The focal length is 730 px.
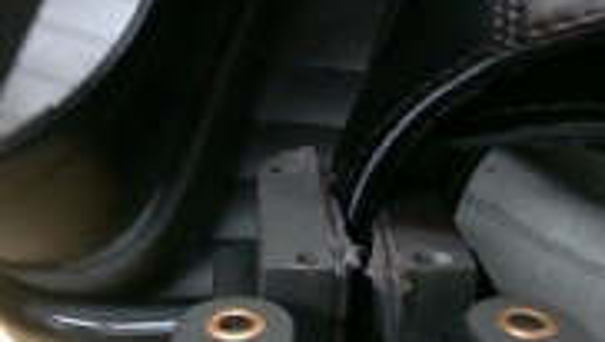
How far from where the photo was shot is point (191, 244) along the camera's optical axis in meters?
0.207

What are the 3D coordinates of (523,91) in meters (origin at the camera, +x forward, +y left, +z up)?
(0.092, -0.028, 0.010)

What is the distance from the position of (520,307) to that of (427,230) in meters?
0.015

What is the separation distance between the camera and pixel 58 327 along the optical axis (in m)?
0.207

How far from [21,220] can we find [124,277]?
4.4cm

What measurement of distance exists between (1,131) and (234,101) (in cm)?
6.8

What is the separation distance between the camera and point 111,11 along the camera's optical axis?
20.8 cm

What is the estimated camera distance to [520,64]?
0.281ft

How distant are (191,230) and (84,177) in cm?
4.7

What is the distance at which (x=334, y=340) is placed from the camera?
0.271 feet

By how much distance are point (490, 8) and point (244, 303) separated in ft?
0.153

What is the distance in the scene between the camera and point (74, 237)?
0.180 m

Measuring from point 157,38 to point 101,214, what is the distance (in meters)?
0.049

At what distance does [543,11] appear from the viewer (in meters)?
0.086

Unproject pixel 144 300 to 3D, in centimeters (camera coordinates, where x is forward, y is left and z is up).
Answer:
(20.8, 4.6, -3.8)

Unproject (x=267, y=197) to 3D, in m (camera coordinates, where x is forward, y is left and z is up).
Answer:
(0.096, 0.005, -0.004)

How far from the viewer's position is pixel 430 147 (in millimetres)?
97

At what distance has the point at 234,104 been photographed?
204 millimetres
